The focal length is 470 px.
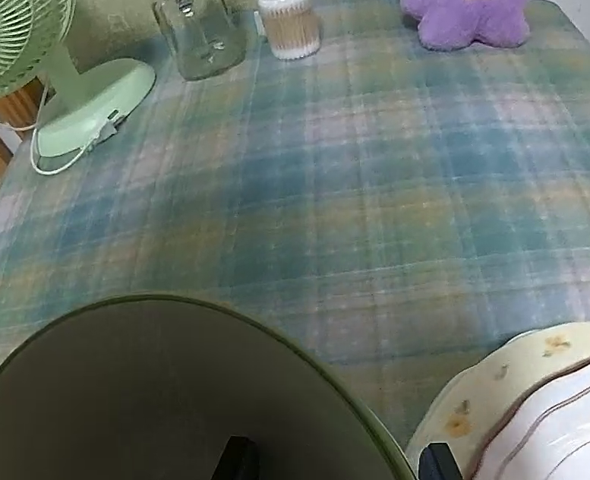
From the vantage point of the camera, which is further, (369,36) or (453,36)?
(369,36)

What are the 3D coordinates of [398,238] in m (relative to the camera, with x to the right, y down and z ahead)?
(0.067, -0.002, 0.302)

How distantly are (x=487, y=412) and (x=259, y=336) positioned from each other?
145mm

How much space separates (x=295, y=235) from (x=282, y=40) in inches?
9.92

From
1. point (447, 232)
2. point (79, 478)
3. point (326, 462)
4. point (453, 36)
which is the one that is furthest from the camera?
point (453, 36)

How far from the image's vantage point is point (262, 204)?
1.148 ft

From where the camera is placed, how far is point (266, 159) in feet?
1.250

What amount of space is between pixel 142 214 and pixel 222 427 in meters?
0.300

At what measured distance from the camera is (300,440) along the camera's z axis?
0.092m

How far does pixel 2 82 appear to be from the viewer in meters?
0.384

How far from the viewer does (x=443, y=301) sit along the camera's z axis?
0.872ft

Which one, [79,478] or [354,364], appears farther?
[354,364]

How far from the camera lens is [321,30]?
512mm

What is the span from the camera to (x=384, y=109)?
0.391 meters

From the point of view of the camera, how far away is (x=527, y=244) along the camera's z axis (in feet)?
0.909

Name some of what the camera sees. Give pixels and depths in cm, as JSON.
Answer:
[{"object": "yellow plate", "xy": [553, 346], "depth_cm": 19.3}, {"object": "checked bench", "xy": [417, 179], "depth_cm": 33.1}]

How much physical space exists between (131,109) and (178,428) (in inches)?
18.07

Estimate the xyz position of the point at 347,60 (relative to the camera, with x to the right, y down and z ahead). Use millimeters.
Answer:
(49, -186, 455)
